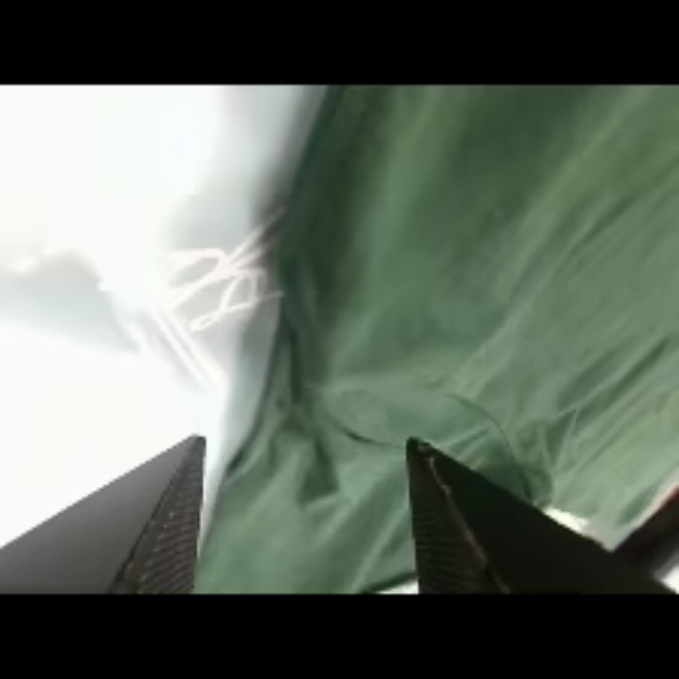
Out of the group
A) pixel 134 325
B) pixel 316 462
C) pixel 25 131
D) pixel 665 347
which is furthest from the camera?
pixel 665 347

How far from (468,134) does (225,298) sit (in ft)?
0.261

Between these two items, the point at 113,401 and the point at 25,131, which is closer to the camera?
the point at 25,131

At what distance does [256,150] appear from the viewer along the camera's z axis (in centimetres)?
16.0

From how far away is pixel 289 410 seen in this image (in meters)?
0.236

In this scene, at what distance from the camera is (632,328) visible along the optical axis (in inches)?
14.44

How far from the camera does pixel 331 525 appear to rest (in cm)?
31.2

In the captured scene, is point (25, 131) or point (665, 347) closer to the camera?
point (25, 131)

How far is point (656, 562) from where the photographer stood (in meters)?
0.743

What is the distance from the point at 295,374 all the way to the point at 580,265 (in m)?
0.135

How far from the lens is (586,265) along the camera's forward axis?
291 millimetres

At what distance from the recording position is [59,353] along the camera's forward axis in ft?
0.547

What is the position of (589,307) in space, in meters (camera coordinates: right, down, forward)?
(0.120, -0.019, 0.320)

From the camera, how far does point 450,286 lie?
0.794ft

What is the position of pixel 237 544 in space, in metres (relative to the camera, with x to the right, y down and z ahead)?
(-0.030, 0.073, 0.275)

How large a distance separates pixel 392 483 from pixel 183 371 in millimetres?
154

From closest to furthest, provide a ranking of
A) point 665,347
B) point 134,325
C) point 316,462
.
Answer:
point 134,325, point 316,462, point 665,347

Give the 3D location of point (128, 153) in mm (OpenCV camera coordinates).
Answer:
(-37, -39, 143)

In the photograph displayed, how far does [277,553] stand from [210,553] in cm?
4.0

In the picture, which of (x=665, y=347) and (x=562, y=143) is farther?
(x=665, y=347)

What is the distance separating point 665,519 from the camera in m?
0.758

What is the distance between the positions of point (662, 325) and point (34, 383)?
1.102 ft

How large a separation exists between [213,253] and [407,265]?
71 mm
